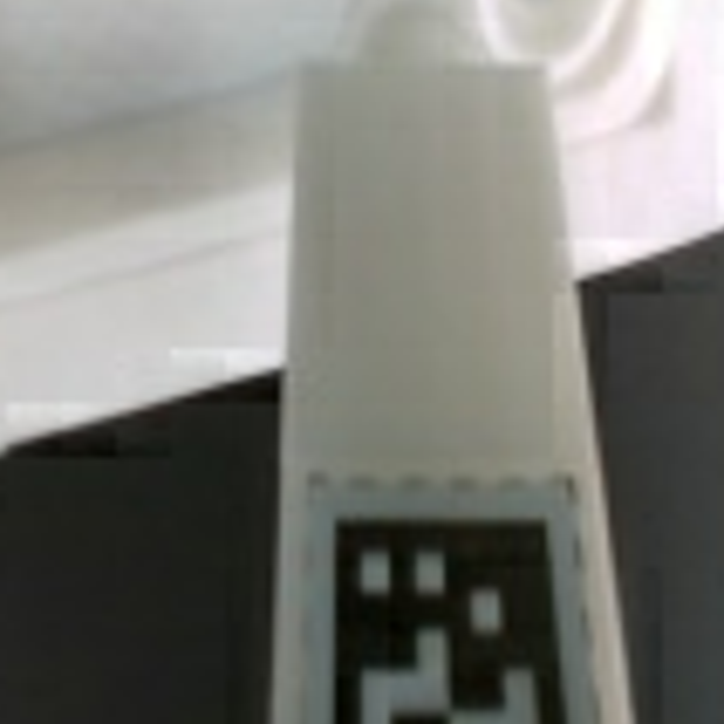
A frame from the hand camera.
Report the depth value at the spot at <228, 420>.
Approximately 28.4 centimetres
I want to know how far the spot at <665, 638> is from the camera.
Approximately 32.7 centimetres
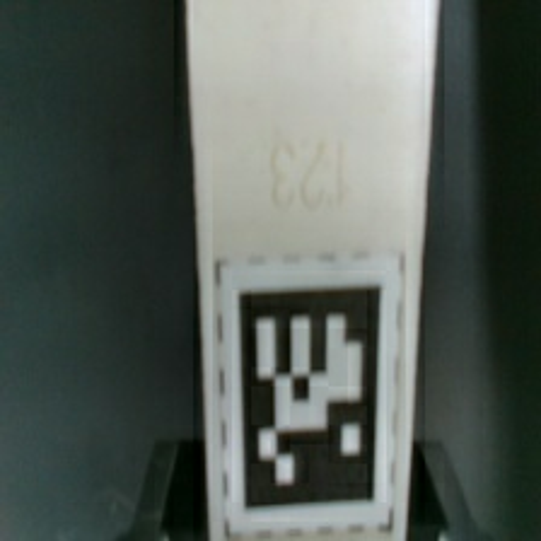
Report the depth value at the spot at <167, 175>.
Approximately 8.3 centimetres
I want to know how far the spot at <78, 435> is from the camera.
Approximately 9.5 centimetres
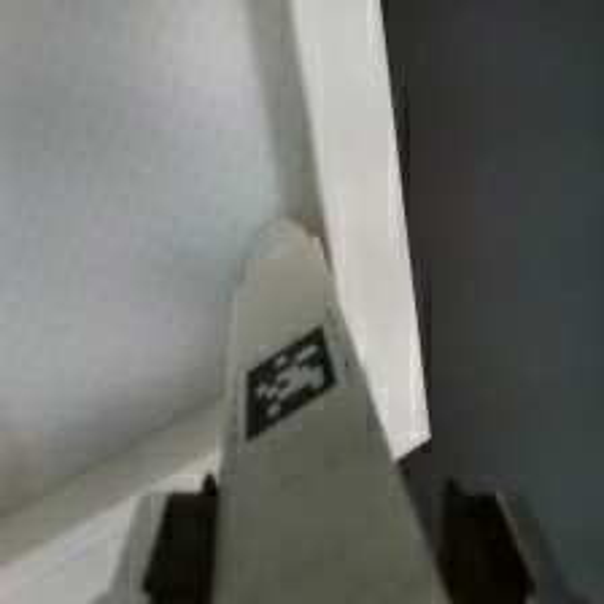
Report the depth value at the spot at <292, 117>.
Approximately 16.8 centimetres
I want to know how far the spot at <497, 163> is from the camera.
Approximately 18.2 centimetres
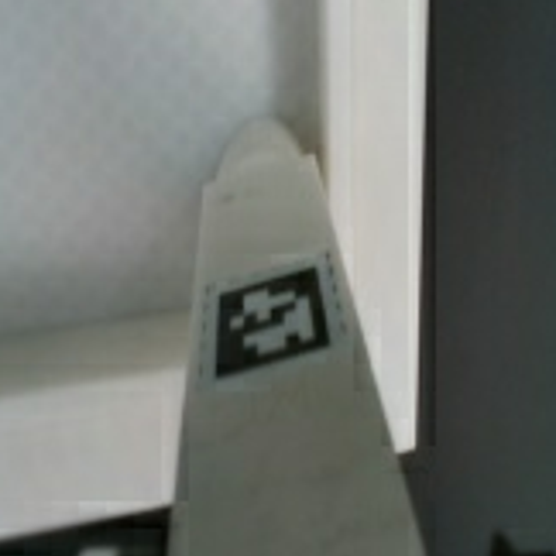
Report the depth value at the spot at <204, 482>.
Approximately 7.8 centimetres
I want to know how far the spot at <135, 241> is from the camera.
Approximately 18.5 centimetres
